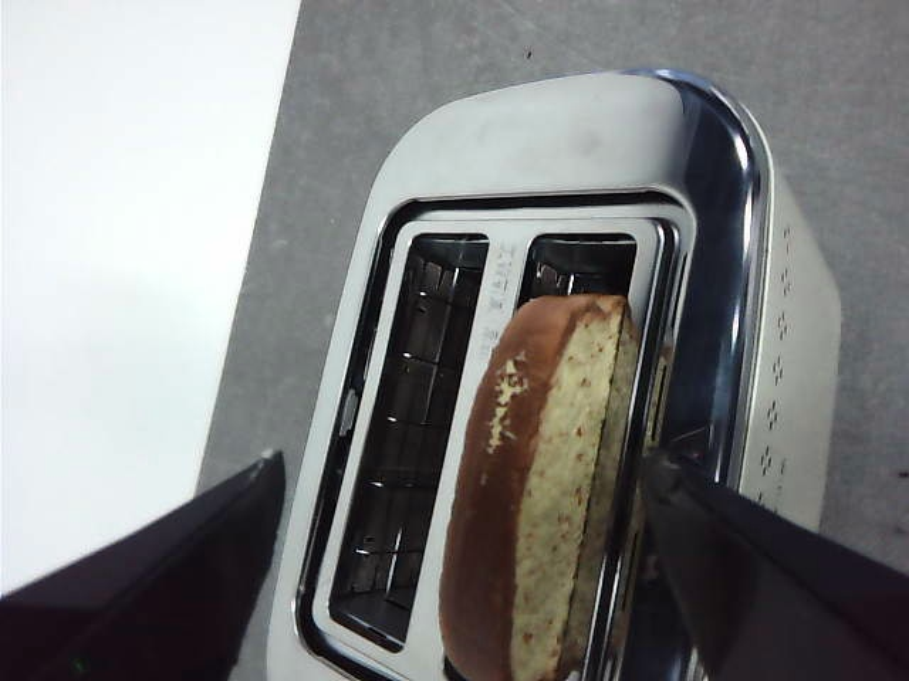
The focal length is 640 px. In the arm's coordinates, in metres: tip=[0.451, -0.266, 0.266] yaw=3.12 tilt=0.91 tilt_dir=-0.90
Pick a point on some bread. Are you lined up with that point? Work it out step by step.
Bread: pixel (534, 426)
Spot straight below the gripper: (524, 478)
Offset right in the picture ≈ 0.004 m
Offset up in the picture ≈ 0.011 m
Picture right, in the arm's axes = (cos(yaw), sin(yaw)) = (cos(3.12), sin(3.12)) = (-1.000, 0.022)
Picture up, in the arm's axes = (-sin(yaw), cos(yaw)) = (-0.022, -1.000)
Move = offset right * picture right + offset up * picture up = 0.004 * (-1.000, 0.022) + 0.011 * (-0.022, -1.000) = (-0.004, -0.011) m
Target = tip + move = (0.451, -0.266) + (-0.004, -0.011) = (0.447, -0.277) m
Length of the move = sqrt((-0.004)^2 + (-0.011)^2) = 0.012 m
Lined up (within 0.02 m)? 0.012 < 0.02, so yes
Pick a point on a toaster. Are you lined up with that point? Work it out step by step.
Toaster: pixel (629, 183)
Spot straight below the gripper: (524, 478)
Offset right in the picture ≈ 0.015 m
Offset up in the picture ≈ 0.089 m
Picture right, in the arm's axes = (cos(yaw), sin(yaw)) = (cos(3.12), sin(3.12)) = (-1.000, 0.022)
Picture up, in the arm's axes = (-sin(yaw), cos(yaw)) = (-0.022, -1.000)
Move = offset right * picture right + offset up * picture up = 0.015 * (-1.000, 0.022) + 0.089 * (-0.022, -1.000) = (-0.017, -0.089) m
Target = tip + move = (0.451, -0.266) + (-0.017, -0.089) = (0.434, -0.355) m
Length of the move = sqrt((-0.017)^2 + (-0.089)^2) = 0.091 m
Lined up (within 0.02 m)? 0.091 >= 0.02, so no
